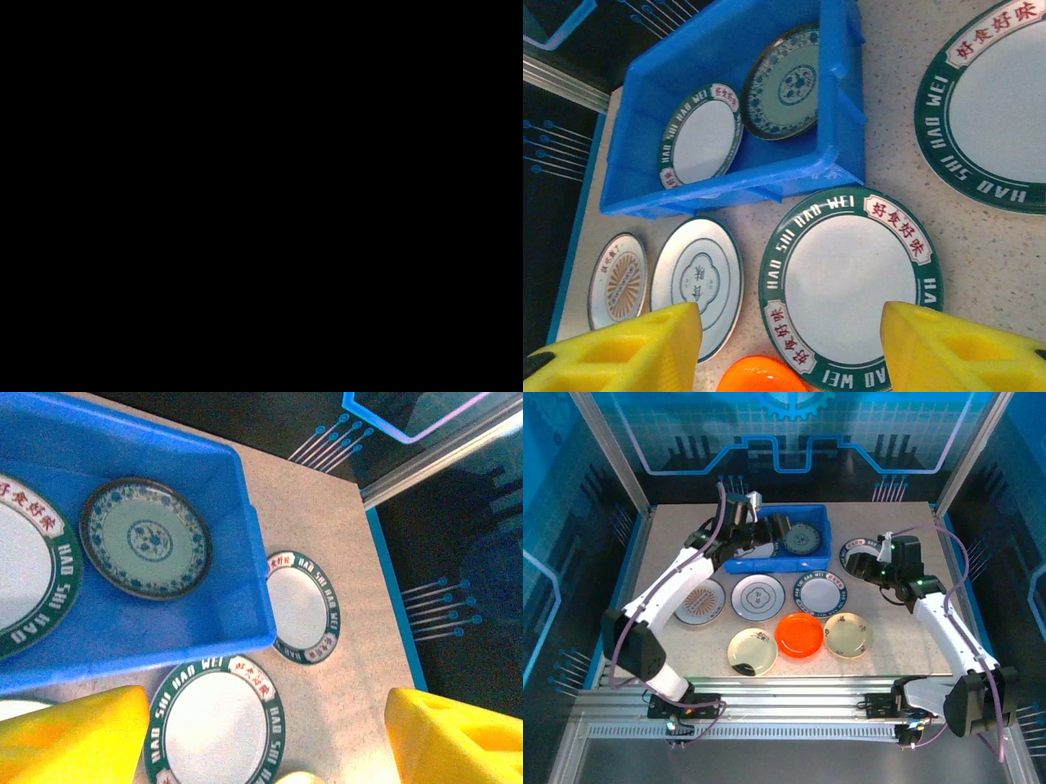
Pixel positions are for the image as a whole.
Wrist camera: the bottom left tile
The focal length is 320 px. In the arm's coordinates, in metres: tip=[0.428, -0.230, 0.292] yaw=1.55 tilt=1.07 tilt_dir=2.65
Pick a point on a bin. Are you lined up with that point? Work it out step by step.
Bin: at (238, 597)
Where the gripper would land if lowered straight down: (80, 720)
Offset right in the image ≈ 0.128 m
Offset up in the image ≈ 0.136 m
Image right, in the arm's axes = (cos(yaw), sin(yaw)) = (cos(1.55), sin(1.55)) = (0.021, 1.000)
Image up, in the arm's axes = (-sin(yaw), cos(yaw)) = (-1.000, 0.021)
Move = offset right · image right + offset up · image up = 0.128 · (0.021, 1.000) + 0.136 · (-1.000, 0.021) = (-0.133, 0.131) m
Target = tip + move = (0.428, -0.230) + (-0.133, 0.131) = (0.295, -0.099) m
Length of the move = √((-0.133)² + 0.131²) = 0.187 m
Lined up (within 0.02 m)? 0.187 ≥ 0.02, so no
